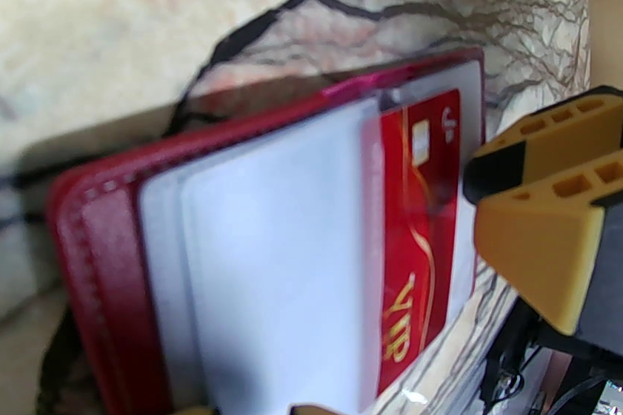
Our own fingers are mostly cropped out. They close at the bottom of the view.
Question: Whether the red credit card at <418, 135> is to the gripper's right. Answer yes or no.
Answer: yes

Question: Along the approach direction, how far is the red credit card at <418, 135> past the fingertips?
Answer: Estimated 5.3 cm.

